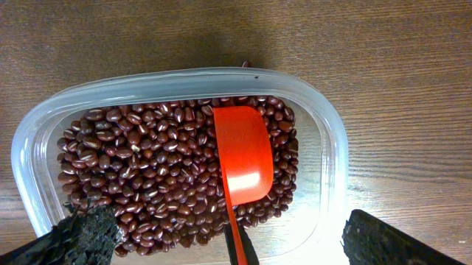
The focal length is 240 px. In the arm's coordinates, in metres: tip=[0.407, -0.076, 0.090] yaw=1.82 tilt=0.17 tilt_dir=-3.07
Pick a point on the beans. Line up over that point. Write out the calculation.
Beans: at (148, 169)
Where the gripper would land: (232, 181)
Offset right in the image ≈ -0.048 m
Offset up in the image ≈ 0.002 m
Image right, in the arm's axes = (cos(yaw), sin(yaw)) = (cos(1.82), sin(1.82)) = (-0.247, 0.969)
Image up, in the arm's axes = (-sin(yaw), cos(yaw)) = (-0.969, -0.247)
Move = offset right × image right + offset up × image up = -0.048 × (-0.247, 0.969) + 0.002 × (-0.969, -0.247) = (0.010, -0.047) m
Target = tip + move = (0.407, -0.076) + (0.010, -0.047) = (0.417, -0.123) m
Length of the move = √(0.010² + (-0.047)²) = 0.048 m
Lined up before the move (within 0.02 m)? 0.048 ≥ 0.02, so no
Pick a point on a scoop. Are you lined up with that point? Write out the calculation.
Scoop: at (243, 155)
Where the gripper would land: (232, 181)
Offset right in the image ≈ 0.005 m
Offset up in the image ≈ 0.013 m
Image right, in the arm's axes = (cos(yaw), sin(yaw)) = (cos(1.82), sin(1.82)) = (-0.247, 0.969)
Image up, in the arm's axes = (-sin(yaw), cos(yaw)) = (-0.969, -0.247)
Move = offset right × image right + offset up × image up = 0.005 × (-0.247, 0.969) + 0.013 × (-0.969, -0.247) = (-0.014, 0.002) m
Target = tip + move = (0.407, -0.076) + (-0.014, 0.002) = (0.393, -0.074) m
Length of the move = √((-0.014)² + 0.002²) = 0.014 m
Lined up (within 0.02 m)? 0.014 < 0.02, so yes
